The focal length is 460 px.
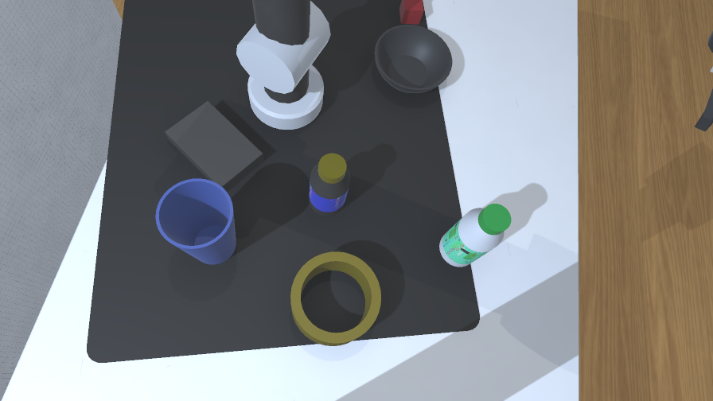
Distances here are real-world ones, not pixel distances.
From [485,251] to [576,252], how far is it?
0.574 ft

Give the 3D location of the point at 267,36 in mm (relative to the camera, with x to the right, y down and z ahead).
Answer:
(-92, -169, 470)

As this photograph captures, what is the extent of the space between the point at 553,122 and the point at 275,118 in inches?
15.67

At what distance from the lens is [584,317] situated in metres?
1.491

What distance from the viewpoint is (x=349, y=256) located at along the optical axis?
19.81 inches

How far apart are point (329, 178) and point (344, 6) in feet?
1.127

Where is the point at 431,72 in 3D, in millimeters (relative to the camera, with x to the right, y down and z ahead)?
(108, -185, 656)

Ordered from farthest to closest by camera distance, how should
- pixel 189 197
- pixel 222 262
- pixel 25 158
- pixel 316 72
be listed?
1. pixel 25 158
2. pixel 316 72
3. pixel 222 262
4. pixel 189 197

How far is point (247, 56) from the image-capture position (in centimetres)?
49.7

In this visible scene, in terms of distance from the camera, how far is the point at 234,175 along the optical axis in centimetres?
54.7

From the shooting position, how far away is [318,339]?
18.42 inches

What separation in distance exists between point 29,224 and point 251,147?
0.603m

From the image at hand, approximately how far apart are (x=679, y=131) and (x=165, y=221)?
79.99 inches

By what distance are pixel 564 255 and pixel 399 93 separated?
31.0cm

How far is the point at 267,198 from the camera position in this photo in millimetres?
566

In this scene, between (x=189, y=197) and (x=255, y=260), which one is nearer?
(x=189, y=197)

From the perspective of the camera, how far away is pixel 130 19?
0.636 meters

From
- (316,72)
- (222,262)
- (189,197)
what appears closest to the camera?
(189,197)

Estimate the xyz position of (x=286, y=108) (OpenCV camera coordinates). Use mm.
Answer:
(-89, -116, 575)

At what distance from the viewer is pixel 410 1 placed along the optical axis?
673 mm

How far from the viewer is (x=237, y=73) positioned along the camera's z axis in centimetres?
62.5

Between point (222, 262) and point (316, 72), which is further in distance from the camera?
point (316, 72)
